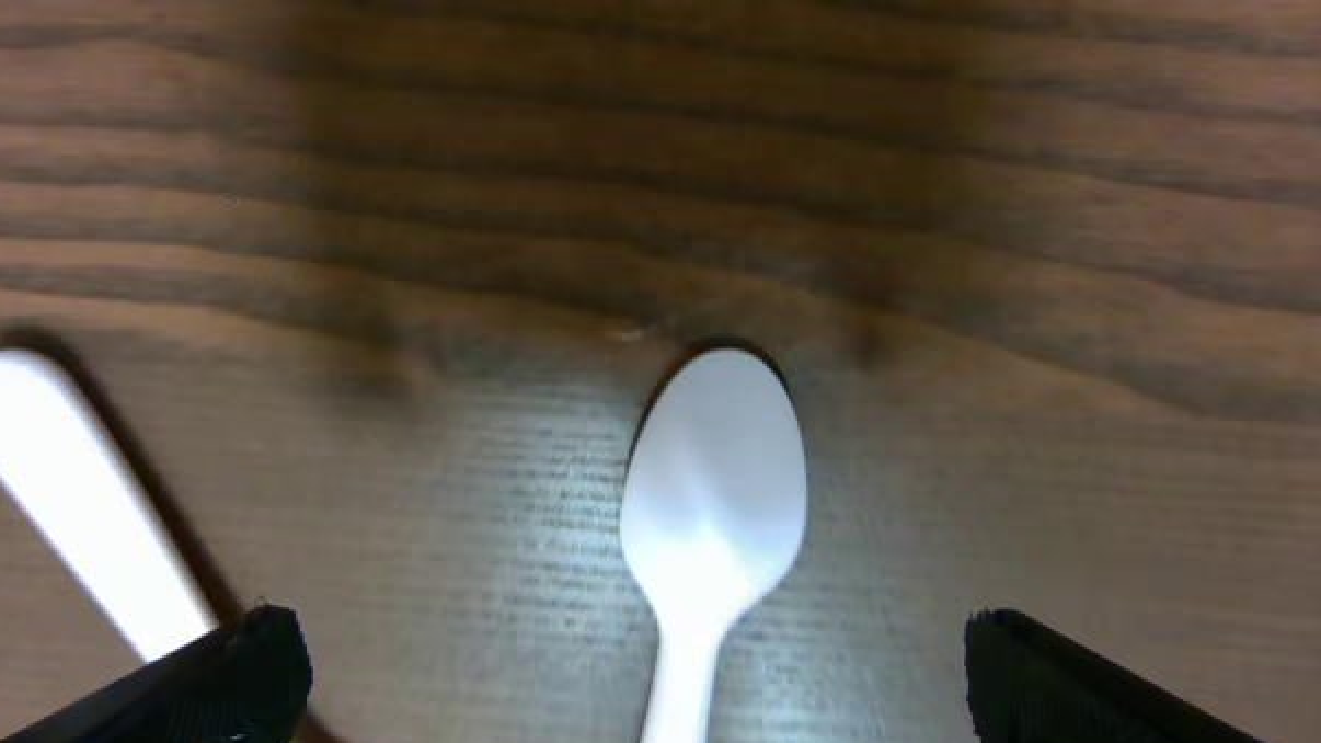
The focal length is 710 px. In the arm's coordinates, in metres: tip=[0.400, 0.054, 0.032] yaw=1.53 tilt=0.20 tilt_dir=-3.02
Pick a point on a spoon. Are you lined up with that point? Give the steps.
Spoon: at (713, 527)
Where the gripper would land: (628, 528)
Error right in the picture: about 0.015 m
Error up in the picture: about 0.002 m
Picture right, in the arm's axes = (cos(yaw), sin(yaw)) = (cos(1.53), sin(1.53)) = (0.041, 0.999)
Picture up, in the arm's axes = (-sin(yaw), cos(yaw)) = (-0.999, 0.041)
Move = error right * picture right + error up * picture up = 0.015 * (0.041, 0.999) + 0.002 * (-0.999, 0.041) = (-0.001, 0.015) m
New position = tip + move = (0.400, 0.054) + (-0.001, 0.015) = (0.399, 0.069) m
Length of the move = sqrt((-0.001)^2 + 0.015^2) = 0.015 m
Lined up (within 0.02 m)? 0.015 < 0.02, so yes
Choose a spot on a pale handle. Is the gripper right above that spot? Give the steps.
Pale handle: at (682, 689)
Where the gripper would land: (628, 528)
Error right in the picture: about 0.012 m
Error up in the picture: about -0.039 m
Picture right, in the arm's axes = (cos(yaw), sin(yaw)) = (cos(1.53), sin(1.53)) = (0.041, 0.999)
Picture up, in the arm's axes = (-sin(yaw), cos(yaw)) = (-0.999, 0.041)
Move = error right * picture right + error up * picture up = 0.012 * (0.041, 0.999) + (-0.039) * (-0.999, 0.041) = (0.039, 0.010) m
New position = tip + move = (0.400, 0.054) + (0.039, 0.010) = (0.439, 0.064) m
Length of the move = sqrt(0.039^2 + 0.010^2) = 0.040 m
Lined up (within 0.02 m)? 0.040 >= 0.02, so no
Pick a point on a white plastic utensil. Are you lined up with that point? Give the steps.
White plastic utensil: at (31, 426)
Where the gripper would land: (628, 528)
Error right in the picture: about -0.111 m
Error up in the picture: about 0.017 m
Picture right, in the arm's axes = (cos(yaw), sin(yaw)) = (cos(1.53), sin(1.53)) = (0.041, 0.999)
Picture up, in the arm's axes = (-sin(yaw), cos(yaw)) = (-0.999, 0.041)
Move = error right * picture right + error up * picture up = -0.111 * (0.041, 0.999) + 0.017 * (-0.999, 0.041) = (-0.022, -0.110) m
New position = tip + move = (0.400, 0.054) + (-0.022, -0.110) = (0.378, -0.056) m
Length of the move = sqrt((-0.022)^2 + (-0.110)^2) = 0.112 m
Lined up (within 0.02 m)? 0.112 >= 0.02, so no
